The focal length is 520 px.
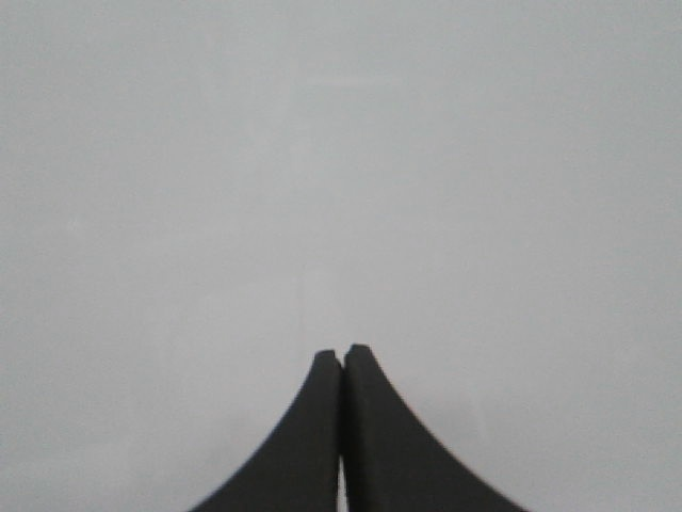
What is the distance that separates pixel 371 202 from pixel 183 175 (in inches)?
3.77

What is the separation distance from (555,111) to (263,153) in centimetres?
15.8

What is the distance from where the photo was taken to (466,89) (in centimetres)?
28.7

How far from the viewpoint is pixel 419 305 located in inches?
9.51

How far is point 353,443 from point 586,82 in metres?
0.27

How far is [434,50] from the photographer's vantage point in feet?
0.97

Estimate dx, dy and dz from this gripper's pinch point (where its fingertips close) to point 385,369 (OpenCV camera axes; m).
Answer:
(0.017, 0.024, 0.117)

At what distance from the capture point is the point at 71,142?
269mm

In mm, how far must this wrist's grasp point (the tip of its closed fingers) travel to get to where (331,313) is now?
124

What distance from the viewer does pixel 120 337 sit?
0.782 feet

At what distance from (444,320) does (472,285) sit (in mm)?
22

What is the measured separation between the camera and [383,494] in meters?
0.06

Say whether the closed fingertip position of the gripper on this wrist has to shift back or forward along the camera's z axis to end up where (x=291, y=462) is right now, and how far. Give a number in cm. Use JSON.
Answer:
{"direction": "back", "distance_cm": 4.6}

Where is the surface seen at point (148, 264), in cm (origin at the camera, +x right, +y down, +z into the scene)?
(-9.3, 0.9, 24.8)

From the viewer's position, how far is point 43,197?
0.847ft

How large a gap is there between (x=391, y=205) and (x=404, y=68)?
8.5cm

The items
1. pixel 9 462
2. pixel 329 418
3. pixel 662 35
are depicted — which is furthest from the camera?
pixel 662 35

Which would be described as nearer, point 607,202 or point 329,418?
point 329,418

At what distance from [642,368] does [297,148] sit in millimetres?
194

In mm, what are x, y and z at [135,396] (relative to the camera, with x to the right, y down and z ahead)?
(-93, 67, 233)

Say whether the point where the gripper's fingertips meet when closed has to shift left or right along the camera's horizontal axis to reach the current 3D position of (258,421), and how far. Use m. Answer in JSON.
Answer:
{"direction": "left", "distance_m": 0.039}

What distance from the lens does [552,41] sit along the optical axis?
0.30m

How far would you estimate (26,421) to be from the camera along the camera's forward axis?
228 mm

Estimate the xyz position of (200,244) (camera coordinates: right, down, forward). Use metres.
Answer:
(-0.070, 0.000, 0.252)

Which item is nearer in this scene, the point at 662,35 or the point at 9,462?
the point at 9,462

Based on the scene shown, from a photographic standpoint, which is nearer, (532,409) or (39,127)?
(532,409)

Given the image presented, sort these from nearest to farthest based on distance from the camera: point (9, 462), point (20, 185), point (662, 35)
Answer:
point (9, 462) → point (20, 185) → point (662, 35)
